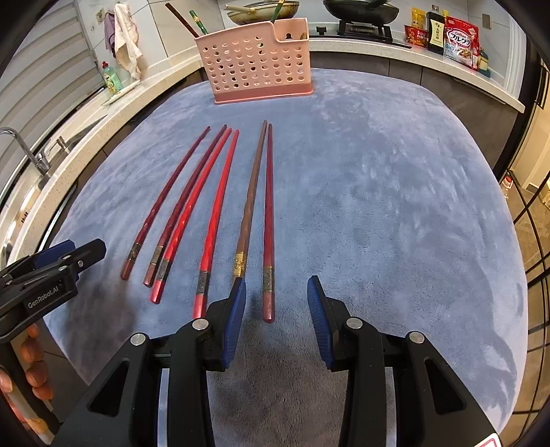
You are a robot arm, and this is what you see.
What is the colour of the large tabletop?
Blue-grey
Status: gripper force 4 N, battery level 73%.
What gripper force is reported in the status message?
The reported gripper force is 4 N.
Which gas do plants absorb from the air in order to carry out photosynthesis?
Plants absorb carbon dioxide from the air for photosynthesis.
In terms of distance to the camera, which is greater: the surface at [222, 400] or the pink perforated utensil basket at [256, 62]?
The pink perforated utensil basket at [256, 62]
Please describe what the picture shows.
Several slender red and brown sticks resembling chopsticks lie on a table in a kitchen, near a perforated holder, with black gripper fingers in the foreground.
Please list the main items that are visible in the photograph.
Chopsticks, perforated holder, table, pans, stove, sink, bottles, gripper
